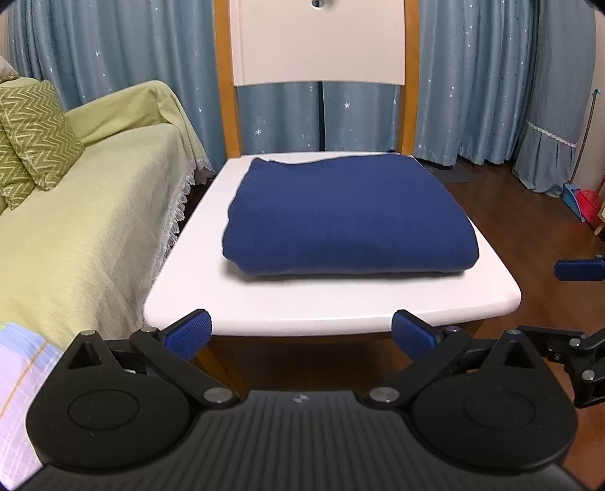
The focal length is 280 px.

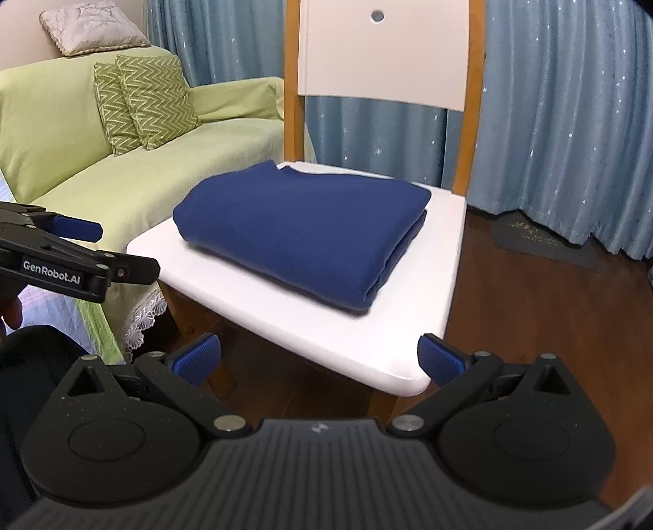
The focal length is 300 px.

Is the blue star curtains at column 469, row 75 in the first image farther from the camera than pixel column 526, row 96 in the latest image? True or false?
true
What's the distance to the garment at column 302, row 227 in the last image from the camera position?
10.5in
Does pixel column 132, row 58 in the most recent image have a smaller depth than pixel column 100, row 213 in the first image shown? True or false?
false
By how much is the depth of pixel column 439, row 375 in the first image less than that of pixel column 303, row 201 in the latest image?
9.2in
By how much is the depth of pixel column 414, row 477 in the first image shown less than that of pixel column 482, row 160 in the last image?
42.8in
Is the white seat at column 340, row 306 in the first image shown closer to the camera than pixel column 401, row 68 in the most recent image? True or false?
true
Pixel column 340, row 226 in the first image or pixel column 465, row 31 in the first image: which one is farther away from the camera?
pixel column 465, row 31 in the first image
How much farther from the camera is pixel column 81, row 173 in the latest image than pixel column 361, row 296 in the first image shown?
17.5in
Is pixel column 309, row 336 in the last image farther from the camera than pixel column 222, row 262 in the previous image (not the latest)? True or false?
false
